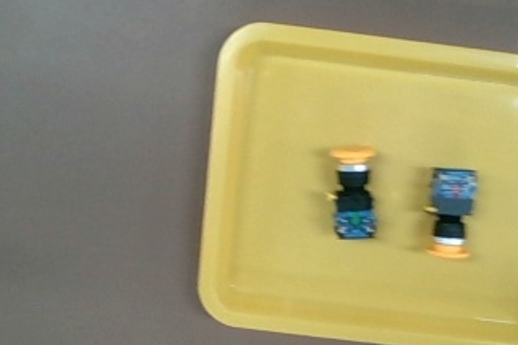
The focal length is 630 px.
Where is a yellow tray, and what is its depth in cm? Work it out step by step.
Position in the image: (253, 224)
Opposite edges: (383, 344), (420, 43)
Size in pixels = sqrt((420 - 383)**2 + (344 - 43)**2) = 303 px
Real size ~ 26.7 cm
Distance from the camera = focal length * real size / size in pixels = 630 * 26.7 / 303 = 55.5 cm
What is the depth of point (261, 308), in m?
0.58
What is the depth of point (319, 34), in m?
0.52
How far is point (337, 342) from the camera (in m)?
0.59
